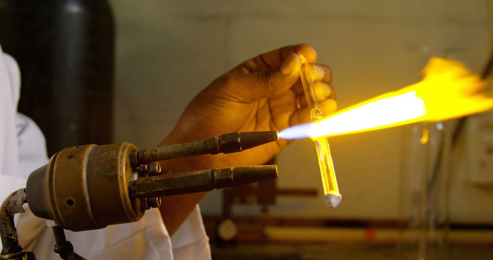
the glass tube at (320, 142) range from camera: 49.2 cm.
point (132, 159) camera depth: 42.3 cm.
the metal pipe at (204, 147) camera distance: 42.5 cm.
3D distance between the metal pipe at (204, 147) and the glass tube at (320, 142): 12.5 cm.
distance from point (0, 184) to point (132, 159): 21.2 cm.
